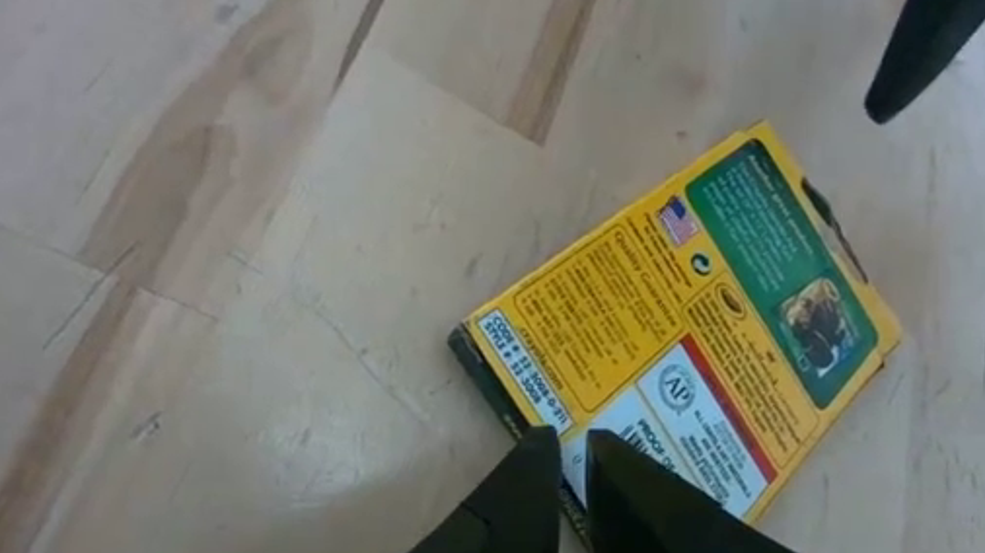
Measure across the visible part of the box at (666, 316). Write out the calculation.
Real size ≈ 6.9 cm
Opposite edges: (603, 224), (782, 484)
Size in the image = √((782 - 603)² + (484 - 224)²) = 316 px
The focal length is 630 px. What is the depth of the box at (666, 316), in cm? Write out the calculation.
Distance from the camera = focal length × real size / size in the image = 630 × 6.9 / 316 = 13.8 cm
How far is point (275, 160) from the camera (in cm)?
11.3
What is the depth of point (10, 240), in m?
0.093
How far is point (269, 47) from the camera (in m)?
0.117
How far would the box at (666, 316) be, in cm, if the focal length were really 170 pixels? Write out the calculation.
Distance from the camera = focal length × real size / size in the image = 170 × 6.9 / 316 = 3.7 cm
